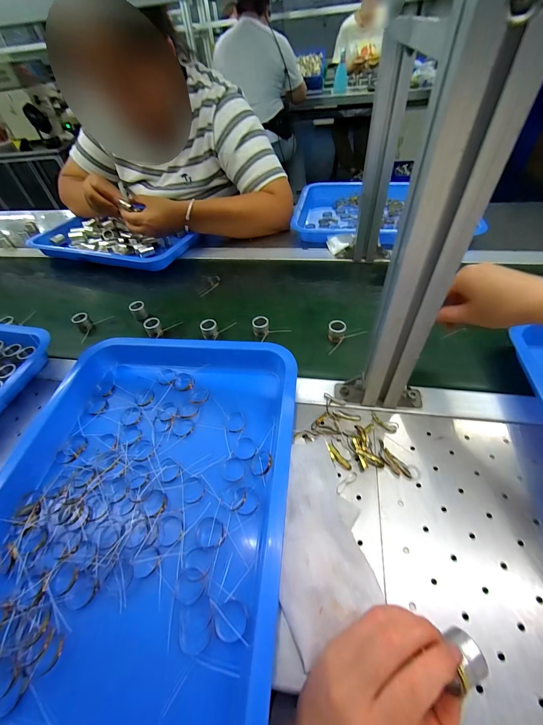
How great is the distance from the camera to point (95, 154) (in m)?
0.722

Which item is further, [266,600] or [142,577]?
[142,577]

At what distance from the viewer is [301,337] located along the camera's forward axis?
451 mm

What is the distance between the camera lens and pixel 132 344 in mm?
412

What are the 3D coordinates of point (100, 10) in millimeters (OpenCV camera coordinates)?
(-260, -533, 446)

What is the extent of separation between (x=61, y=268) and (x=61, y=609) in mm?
648

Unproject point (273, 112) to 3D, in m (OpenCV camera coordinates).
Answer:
(0.010, -1.433, 1.687)

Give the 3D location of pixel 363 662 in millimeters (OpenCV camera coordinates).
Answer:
(54, 175, 171)

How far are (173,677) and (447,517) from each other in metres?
0.265

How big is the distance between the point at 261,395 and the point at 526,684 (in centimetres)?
31.4

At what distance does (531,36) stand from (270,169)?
57.3 centimetres

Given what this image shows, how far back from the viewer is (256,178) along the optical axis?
24.74 inches

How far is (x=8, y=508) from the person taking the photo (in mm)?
296

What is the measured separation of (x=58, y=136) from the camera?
70.81 inches

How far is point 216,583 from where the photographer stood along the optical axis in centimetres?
25.4

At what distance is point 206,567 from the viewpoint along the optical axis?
263 mm

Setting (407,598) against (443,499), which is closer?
(407,598)

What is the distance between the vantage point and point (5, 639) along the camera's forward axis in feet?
0.788

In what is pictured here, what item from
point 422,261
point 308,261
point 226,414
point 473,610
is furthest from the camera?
point 308,261

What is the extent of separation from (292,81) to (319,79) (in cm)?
39.5

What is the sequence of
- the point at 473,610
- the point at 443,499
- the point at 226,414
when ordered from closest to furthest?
the point at 473,610, the point at 443,499, the point at 226,414

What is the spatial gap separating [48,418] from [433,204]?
1.412 ft

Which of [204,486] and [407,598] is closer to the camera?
[407,598]
